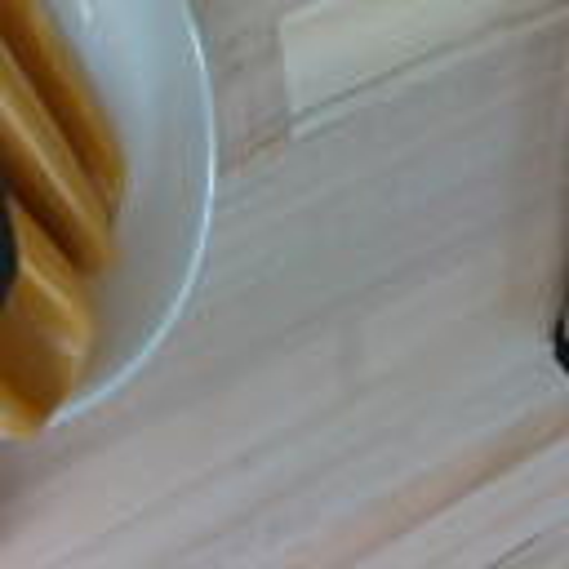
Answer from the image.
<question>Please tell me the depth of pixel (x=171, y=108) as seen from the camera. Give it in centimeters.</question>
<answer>15.3</answer>
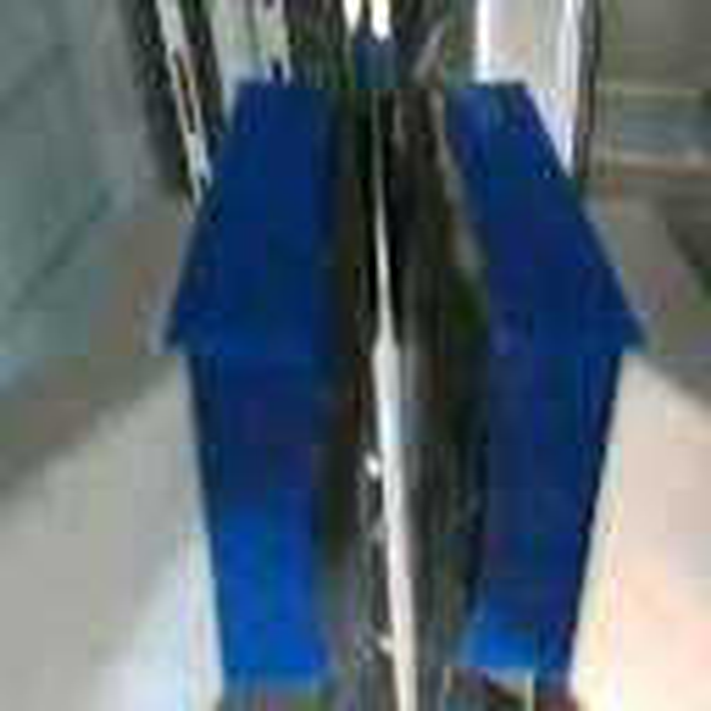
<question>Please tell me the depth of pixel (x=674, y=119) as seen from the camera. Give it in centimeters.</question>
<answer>27.8</answer>
